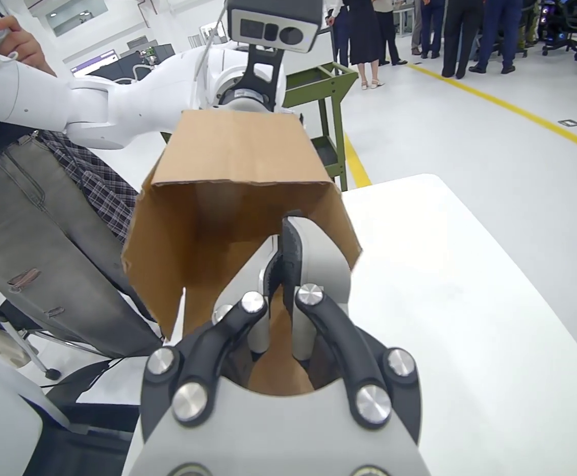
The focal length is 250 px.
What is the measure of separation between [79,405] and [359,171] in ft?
5.74

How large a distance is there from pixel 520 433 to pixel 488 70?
3541mm

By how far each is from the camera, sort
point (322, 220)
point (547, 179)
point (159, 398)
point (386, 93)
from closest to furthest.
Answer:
point (159, 398) → point (322, 220) → point (547, 179) → point (386, 93)

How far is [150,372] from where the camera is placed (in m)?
0.07

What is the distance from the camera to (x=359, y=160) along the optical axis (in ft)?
5.75

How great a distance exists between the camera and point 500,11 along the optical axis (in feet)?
6.10

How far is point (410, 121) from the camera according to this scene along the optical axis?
1987 mm

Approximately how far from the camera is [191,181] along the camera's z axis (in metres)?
0.11

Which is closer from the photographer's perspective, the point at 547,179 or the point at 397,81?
the point at 547,179

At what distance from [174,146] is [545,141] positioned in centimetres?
220.7

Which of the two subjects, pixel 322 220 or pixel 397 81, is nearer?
pixel 322 220

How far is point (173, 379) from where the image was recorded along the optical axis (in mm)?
66

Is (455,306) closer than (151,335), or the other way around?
(455,306)

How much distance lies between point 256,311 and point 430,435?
0.996ft

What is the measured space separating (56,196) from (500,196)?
1.77 meters

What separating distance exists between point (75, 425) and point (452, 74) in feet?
12.57

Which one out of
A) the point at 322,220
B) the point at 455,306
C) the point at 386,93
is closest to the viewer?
the point at 322,220

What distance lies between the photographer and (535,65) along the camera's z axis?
2206 mm

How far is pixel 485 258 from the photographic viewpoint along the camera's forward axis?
1.197ft

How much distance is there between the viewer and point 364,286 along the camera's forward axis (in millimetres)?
399

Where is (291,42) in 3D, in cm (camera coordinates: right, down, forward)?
(0.2, -14.9, 17.4)

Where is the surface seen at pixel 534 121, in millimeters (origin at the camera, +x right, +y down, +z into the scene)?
(1783, -842, 1550)

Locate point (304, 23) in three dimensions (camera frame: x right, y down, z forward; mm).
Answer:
(11, -148, 156)
